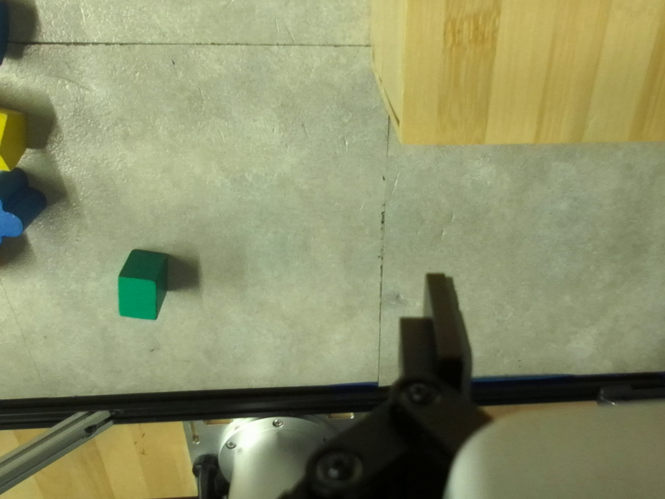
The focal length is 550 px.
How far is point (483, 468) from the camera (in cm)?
7.3
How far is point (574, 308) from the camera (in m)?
0.503
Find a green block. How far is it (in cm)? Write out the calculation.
Position in the image: (144, 268)
Edges: (139, 317), (146, 251)
Size in pixels = sqrt((146 - 139)**2 + (317 - 251)**2) = 66 px
Real size ~ 5.2 cm
Depth = focal length * real size / size in pixels = 550 * 5.2 / 66 = 43.3 cm
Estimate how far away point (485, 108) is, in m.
0.233
